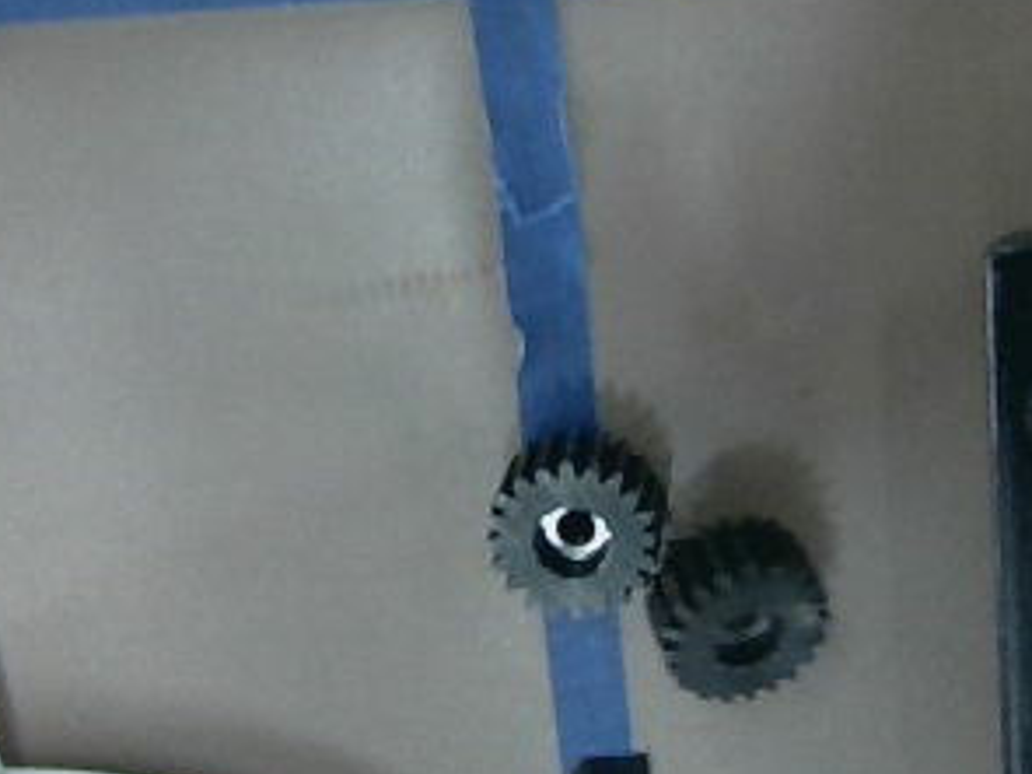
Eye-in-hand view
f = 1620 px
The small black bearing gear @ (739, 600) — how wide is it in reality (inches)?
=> 0.8 inches
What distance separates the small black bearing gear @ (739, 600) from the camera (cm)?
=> 20.2 centimetres
